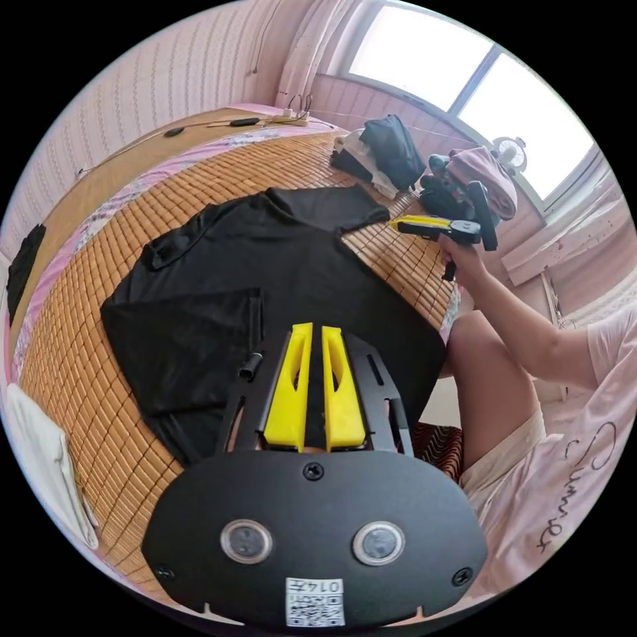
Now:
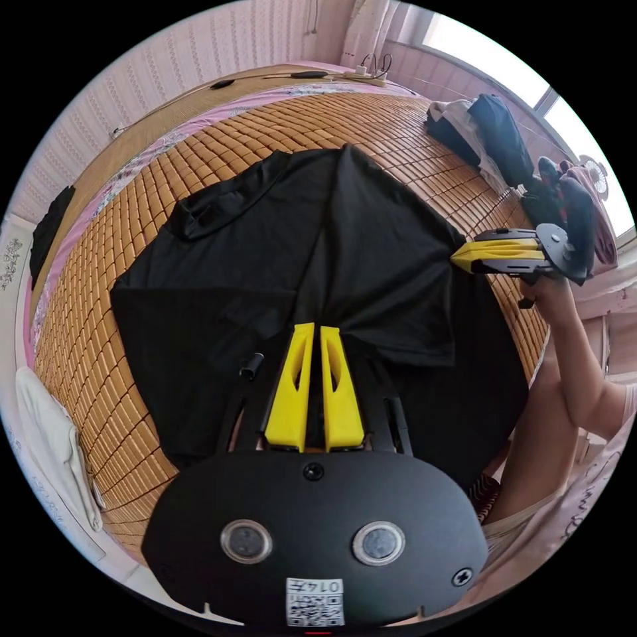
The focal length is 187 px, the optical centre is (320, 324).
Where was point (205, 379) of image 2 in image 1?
[172, 352]
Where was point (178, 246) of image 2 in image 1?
[148, 274]
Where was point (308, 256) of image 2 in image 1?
[231, 269]
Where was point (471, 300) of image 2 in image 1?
[349, 276]
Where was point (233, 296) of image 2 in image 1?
[188, 298]
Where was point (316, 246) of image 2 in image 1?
[236, 263]
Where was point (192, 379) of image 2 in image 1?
[164, 354]
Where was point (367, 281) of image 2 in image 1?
[269, 277]
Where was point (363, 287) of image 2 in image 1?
[267, 281]
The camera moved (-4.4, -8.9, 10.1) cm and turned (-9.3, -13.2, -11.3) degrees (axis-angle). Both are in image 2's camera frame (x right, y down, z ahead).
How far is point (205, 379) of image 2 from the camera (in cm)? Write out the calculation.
Match in image 1: (172, 352)
Lens distortion: too large to triangulate
Depth by eye ≈ 15.5 cm
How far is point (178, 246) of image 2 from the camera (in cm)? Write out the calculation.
Match in image 1: (148, 274)
Lens distortion: too large to triangulate
Depth by eye ≈ 17.7 cm
